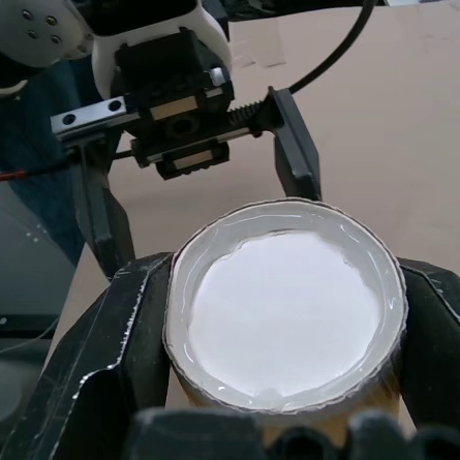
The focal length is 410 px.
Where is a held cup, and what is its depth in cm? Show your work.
Location: (287, 300)
Edges: (168, 301), (405, 325)
Apparent size = √((405 − 168)² + (325 − 301)²) = 238 px
True size ≈ 4.9 cm
Depth = focal length × true size / apparent size = 410 × 4.9 / 238 = 8.4 cm
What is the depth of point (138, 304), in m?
0.074
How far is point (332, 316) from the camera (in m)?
0.084
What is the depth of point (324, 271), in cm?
9.1
